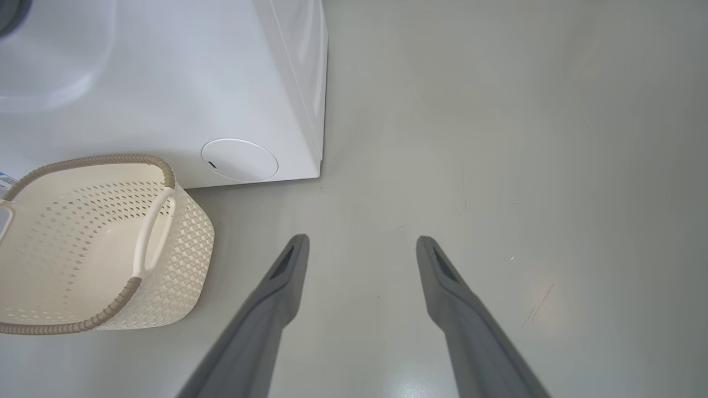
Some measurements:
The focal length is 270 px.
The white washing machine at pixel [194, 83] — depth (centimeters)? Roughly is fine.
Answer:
27
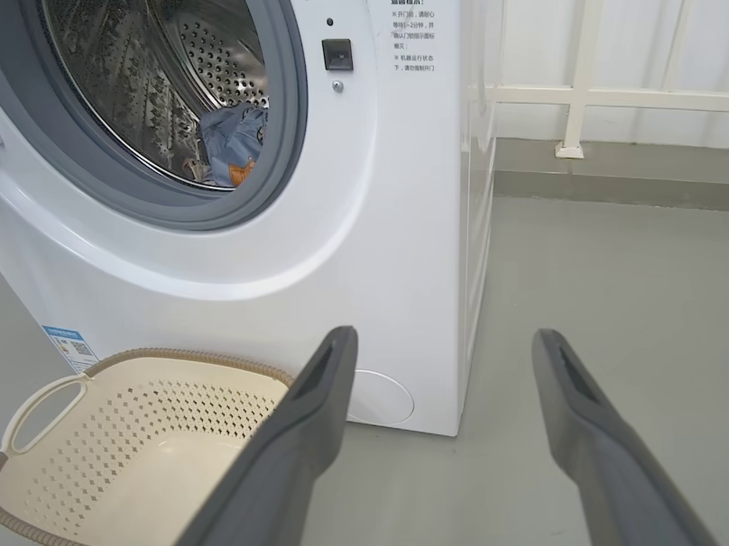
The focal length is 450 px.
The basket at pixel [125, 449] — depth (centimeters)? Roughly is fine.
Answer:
59
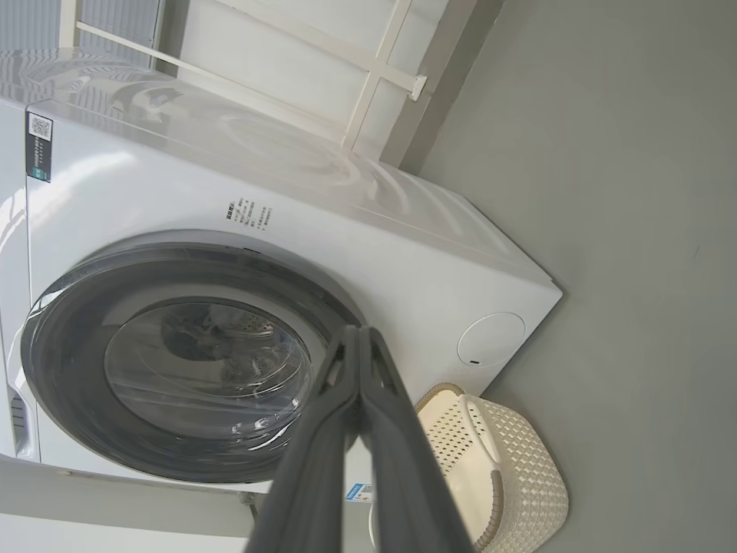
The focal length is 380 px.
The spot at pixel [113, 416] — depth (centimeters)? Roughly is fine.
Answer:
51
